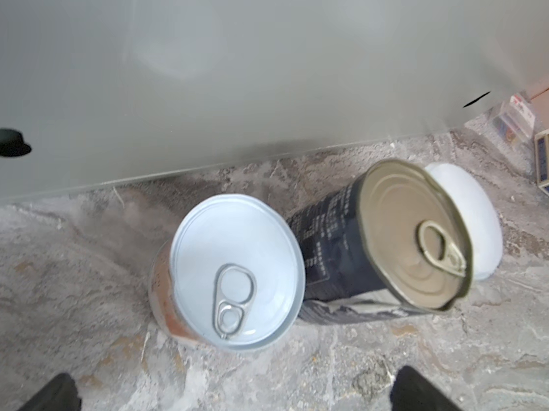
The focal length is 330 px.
From the image, the width of the silver-lidded can at <382, 236> is estimated at 3.4 inches.
The range from the camera to the white-lidded can at <225, 293> is 6.4 inches.
